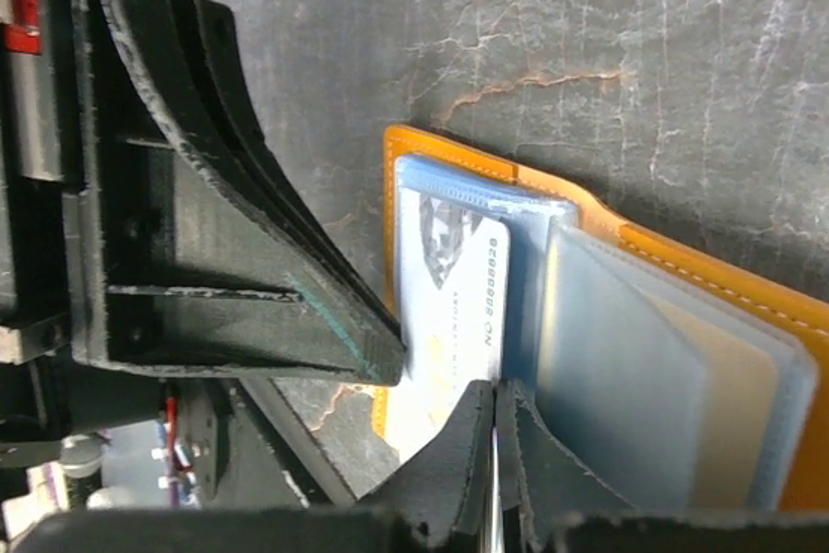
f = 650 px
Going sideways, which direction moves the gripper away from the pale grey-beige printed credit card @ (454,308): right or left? right
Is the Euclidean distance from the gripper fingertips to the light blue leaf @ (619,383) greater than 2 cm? yes
